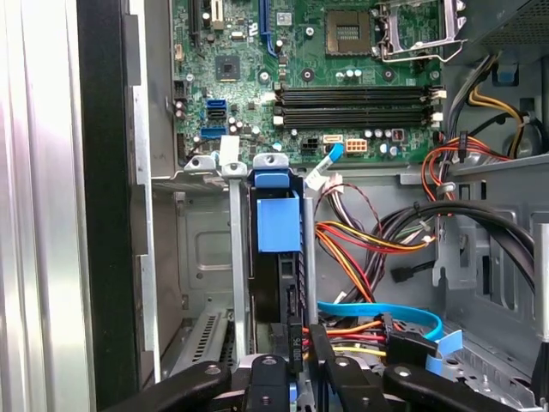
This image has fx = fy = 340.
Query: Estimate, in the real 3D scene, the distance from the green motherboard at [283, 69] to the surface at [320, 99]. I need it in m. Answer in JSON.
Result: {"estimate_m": 0.043}
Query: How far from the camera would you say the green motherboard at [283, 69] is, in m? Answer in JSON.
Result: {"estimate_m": 0.305}
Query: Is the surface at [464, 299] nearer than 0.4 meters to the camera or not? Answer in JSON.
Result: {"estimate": true}
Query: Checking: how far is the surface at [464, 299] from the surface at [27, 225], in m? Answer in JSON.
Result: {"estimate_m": 0.403}
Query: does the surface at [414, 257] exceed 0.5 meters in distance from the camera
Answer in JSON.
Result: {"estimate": false}
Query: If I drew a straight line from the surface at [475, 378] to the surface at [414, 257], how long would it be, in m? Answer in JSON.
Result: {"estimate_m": 0.132}
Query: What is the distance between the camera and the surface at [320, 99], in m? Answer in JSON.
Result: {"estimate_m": 0.302}
